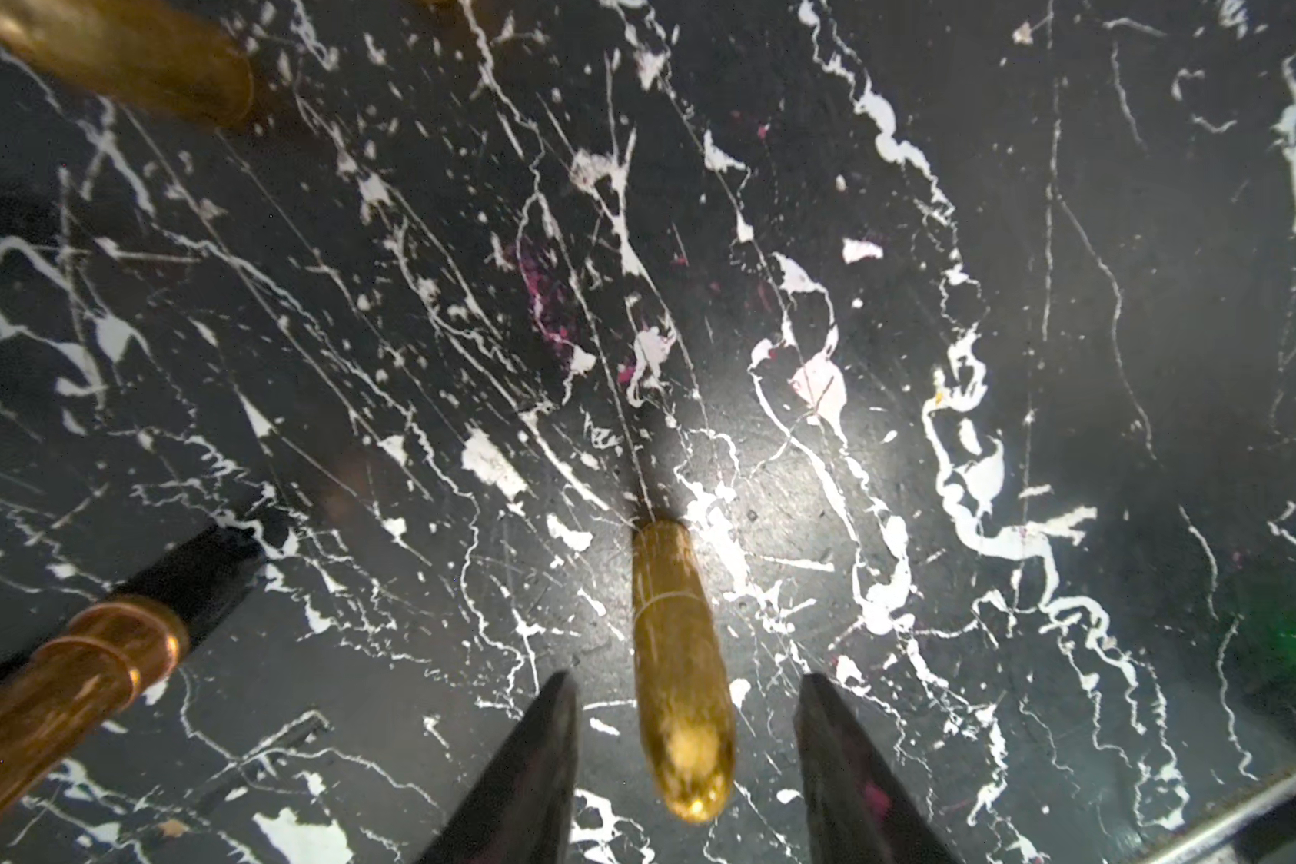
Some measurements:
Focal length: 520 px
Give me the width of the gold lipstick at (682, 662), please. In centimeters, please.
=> 1.8 cm
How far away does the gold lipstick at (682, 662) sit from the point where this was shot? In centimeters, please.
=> 10.0 cm
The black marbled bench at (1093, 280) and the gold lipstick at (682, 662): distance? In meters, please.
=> 0.146 m
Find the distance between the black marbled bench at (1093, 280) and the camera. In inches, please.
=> 5.7 in
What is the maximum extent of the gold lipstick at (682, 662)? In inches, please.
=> 2.8 in
